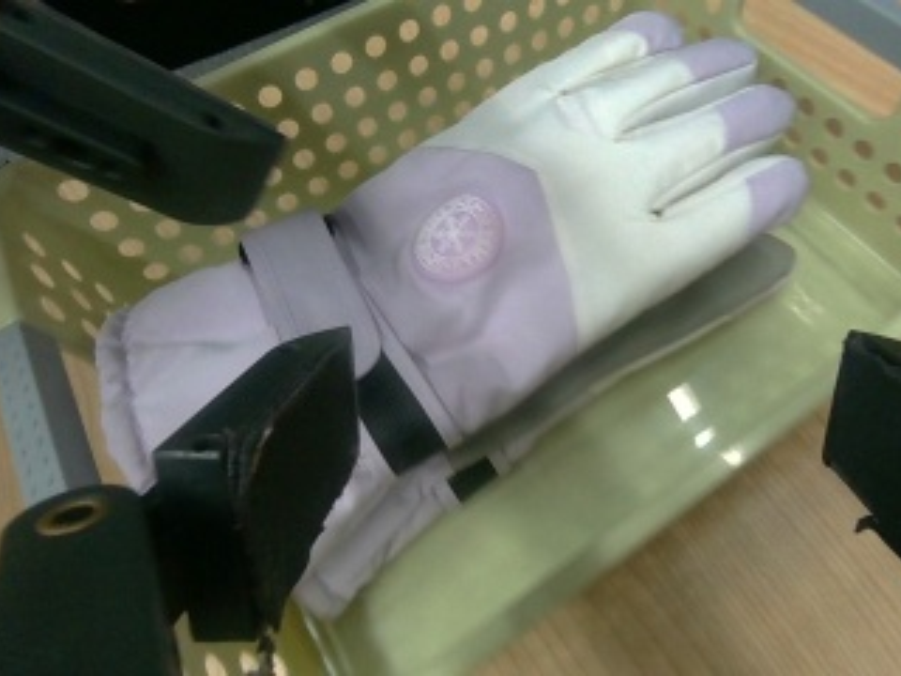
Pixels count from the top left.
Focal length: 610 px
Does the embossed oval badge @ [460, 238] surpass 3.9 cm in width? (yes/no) no
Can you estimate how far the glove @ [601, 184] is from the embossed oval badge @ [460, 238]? ~4.7 cm
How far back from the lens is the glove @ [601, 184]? ~19.1 cm
